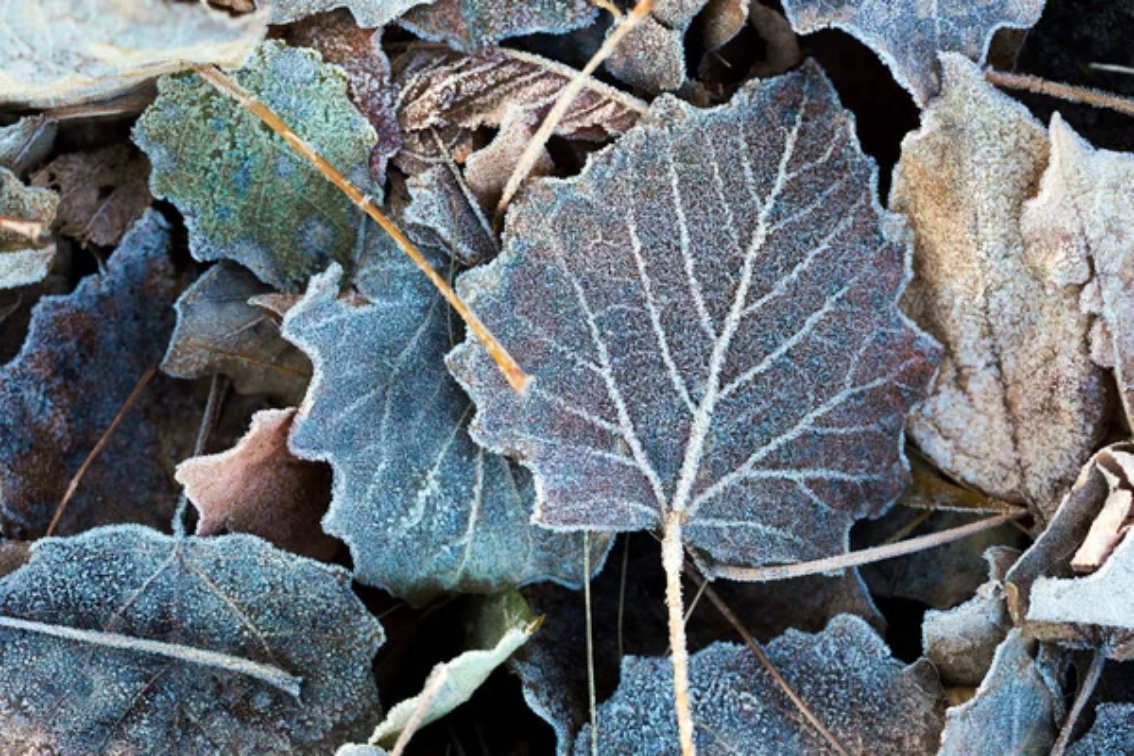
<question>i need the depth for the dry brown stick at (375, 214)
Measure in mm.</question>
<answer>217 millimetres</answer>
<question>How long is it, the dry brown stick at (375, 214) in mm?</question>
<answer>50 millimetres</answer>
